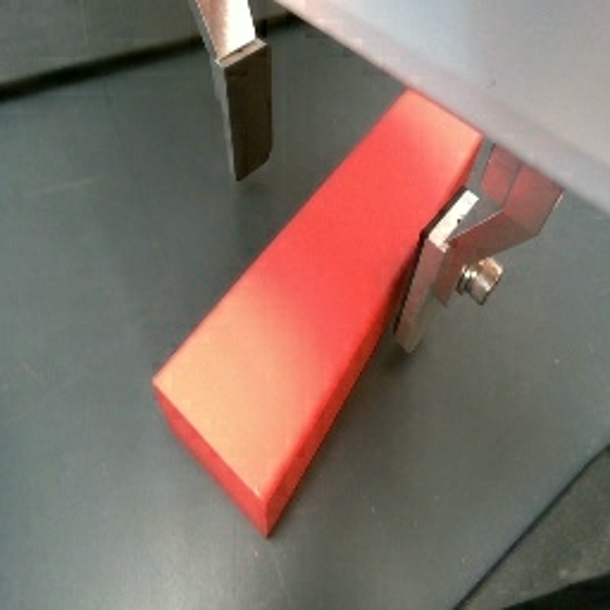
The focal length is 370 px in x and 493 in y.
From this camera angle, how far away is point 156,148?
0.610 ft

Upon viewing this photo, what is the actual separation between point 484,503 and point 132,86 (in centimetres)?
22.9

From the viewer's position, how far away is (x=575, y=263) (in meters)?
0.16

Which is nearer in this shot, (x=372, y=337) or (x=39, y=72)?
(x=372, y=337)

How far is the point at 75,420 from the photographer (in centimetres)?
11.8

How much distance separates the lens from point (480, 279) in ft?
0.35

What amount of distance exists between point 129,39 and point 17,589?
21.0 centimetres

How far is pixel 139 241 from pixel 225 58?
66 mm

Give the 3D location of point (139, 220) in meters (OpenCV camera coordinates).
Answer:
(-0.069, -0.029, 0.162)

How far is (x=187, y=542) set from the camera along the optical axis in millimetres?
103

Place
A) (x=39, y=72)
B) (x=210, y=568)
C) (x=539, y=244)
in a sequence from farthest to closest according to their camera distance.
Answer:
(x=39, y=72), (x=539, y=244), (x=210, y=568)

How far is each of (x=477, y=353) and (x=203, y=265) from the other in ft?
0.36

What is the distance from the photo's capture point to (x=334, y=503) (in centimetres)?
11.1

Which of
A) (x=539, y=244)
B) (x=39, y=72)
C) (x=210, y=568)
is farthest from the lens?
(x=39, y=72)

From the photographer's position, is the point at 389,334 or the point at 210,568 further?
the point at 389,334

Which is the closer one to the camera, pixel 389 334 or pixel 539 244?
pixel 389 334

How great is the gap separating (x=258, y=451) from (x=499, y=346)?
0.10 m

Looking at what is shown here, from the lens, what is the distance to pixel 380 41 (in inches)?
2.85

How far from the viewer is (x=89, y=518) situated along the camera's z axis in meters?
0.10

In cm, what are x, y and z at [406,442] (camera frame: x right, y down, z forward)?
(3.5, 3.3, 12.1)

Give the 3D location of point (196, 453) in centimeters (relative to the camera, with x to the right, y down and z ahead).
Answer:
(-3.0, 3.2, 10.9)

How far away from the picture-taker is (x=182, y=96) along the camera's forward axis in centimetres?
21.0

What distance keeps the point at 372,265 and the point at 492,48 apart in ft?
0.22
